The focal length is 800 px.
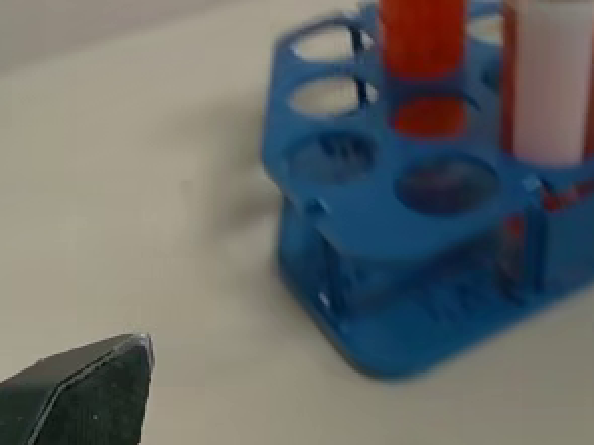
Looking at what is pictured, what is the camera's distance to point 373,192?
21.7 cm

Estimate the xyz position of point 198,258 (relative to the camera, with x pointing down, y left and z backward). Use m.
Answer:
(0.013, 0.034, -0.279)

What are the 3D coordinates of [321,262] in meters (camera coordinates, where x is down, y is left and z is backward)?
(0.013, -0.008, -0.247)

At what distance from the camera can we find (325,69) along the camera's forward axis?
0.279 m

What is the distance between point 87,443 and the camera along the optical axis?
8.0 cm

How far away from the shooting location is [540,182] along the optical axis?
0.211 metres

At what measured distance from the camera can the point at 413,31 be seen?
25.5 centimetres

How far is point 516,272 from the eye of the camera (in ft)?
0.762

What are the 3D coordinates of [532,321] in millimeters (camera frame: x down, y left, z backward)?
(29, -69, -231)

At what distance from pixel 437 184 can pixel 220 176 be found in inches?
4.57

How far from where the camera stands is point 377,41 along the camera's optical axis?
0.283 meters

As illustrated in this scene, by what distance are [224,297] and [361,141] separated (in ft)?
0.222

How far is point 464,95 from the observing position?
24.9 centimetres

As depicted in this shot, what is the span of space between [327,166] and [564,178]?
0.069m

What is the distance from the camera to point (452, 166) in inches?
8.85

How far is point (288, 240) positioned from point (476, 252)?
2.56 inches

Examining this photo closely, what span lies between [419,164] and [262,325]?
0.228 feet

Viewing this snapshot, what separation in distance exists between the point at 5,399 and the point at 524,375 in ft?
0.550
